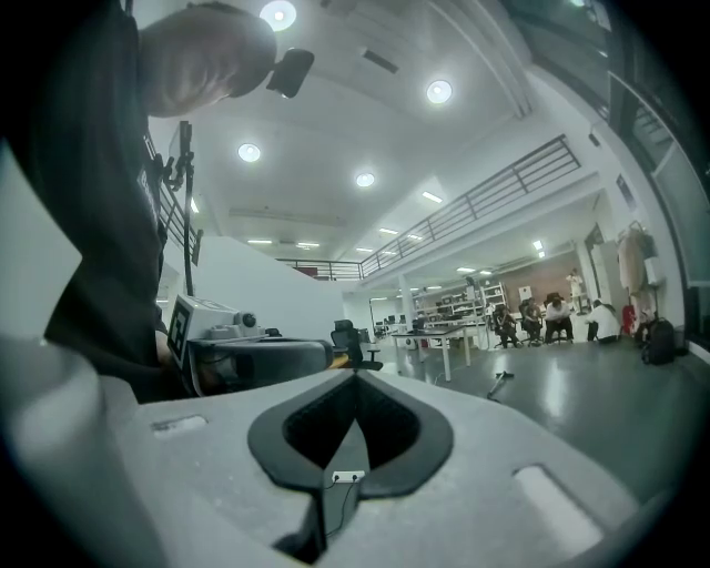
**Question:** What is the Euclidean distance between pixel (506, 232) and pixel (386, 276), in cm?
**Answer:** It comes to 413 cm.

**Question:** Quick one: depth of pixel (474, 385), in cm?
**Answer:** I'd say 188 cm.

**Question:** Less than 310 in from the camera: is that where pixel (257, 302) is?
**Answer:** yep

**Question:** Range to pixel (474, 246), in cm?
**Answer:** I'd say 353 cm.

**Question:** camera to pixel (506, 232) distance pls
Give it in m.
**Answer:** Around 2.78 m.

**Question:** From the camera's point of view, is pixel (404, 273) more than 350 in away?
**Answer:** nope

